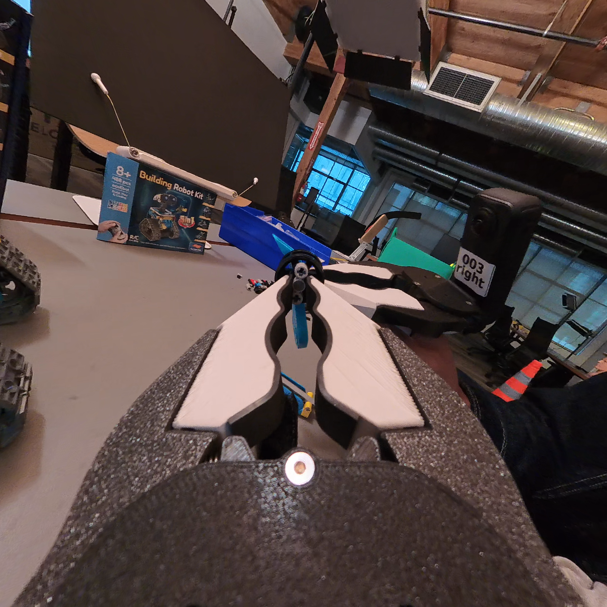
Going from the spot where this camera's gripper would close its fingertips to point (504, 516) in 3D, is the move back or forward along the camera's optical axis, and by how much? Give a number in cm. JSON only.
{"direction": "back", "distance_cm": 10.4}

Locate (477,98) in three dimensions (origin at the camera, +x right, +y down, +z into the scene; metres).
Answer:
(1.899, -2.241, 2.783)

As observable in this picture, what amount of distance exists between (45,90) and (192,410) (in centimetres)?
46.7

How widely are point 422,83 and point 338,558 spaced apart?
420.1 centimetres

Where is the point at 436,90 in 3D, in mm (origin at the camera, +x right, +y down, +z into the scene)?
(1547, -2474, 2963)

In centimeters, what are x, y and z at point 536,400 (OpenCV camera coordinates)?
(29.5, 12.3, 32.3)

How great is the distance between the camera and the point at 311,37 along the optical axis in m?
0.729

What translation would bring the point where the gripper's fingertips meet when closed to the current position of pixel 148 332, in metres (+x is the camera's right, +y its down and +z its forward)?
(-0.162, 0.045, 0.112)

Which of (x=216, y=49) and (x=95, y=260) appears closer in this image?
(x=95, y=260)

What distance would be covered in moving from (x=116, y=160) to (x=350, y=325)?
44.2cm

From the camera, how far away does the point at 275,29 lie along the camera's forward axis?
4.055 m

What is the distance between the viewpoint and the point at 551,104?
3064 millimetres

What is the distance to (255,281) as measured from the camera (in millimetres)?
530

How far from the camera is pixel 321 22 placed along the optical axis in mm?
683

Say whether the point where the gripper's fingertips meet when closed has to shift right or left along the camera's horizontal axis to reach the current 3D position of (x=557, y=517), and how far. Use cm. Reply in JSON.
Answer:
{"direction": "right", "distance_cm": 27.2}

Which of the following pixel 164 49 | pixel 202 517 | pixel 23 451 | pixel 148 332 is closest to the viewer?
pixel 202 517

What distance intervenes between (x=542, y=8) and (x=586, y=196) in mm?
2708

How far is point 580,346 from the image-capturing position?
463.2 centimetres

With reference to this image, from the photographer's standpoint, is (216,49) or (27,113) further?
(27,113)

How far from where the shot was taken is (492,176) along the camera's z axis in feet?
14.498

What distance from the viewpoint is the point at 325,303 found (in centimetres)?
11.0

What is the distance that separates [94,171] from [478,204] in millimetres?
3942

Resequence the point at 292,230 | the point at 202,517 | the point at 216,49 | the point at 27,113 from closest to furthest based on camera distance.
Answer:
the point at 202,517, the point at 216,49, the point at 292,230, the point at 27,113

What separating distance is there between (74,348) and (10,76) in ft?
0.984

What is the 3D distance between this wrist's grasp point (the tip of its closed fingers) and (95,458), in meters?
0.164

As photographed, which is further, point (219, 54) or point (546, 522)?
point (219, 54)

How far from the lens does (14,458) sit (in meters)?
0.136
